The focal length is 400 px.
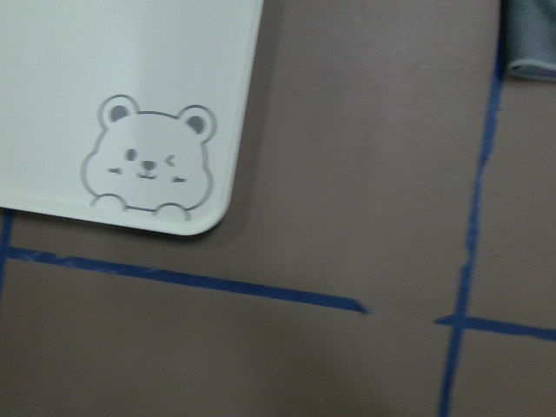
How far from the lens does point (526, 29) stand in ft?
1.057

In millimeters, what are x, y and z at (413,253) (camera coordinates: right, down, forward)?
(112, 38, 334)

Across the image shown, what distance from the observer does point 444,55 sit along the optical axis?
1.109 feet

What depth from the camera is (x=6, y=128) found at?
35.0cm

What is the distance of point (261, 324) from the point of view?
1.110 feet

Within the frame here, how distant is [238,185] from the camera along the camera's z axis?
0.342 meters

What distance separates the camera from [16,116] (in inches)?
13.79

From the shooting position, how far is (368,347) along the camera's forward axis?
0.334 m

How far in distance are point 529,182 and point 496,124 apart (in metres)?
0.055

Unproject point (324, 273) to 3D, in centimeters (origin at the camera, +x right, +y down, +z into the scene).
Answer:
(3.8, 5.5, 33.7)

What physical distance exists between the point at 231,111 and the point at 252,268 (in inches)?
5.29

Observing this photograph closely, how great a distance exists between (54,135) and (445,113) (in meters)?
0.335

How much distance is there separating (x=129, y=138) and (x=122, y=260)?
10.5 centimetres

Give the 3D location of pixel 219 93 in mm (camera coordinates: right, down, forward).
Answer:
(-51, -97, 344)

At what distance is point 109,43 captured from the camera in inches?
13.73

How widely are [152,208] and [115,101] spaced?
0.322ft

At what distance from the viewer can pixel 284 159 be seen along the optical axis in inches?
13.42

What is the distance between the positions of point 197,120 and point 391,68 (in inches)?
6.70
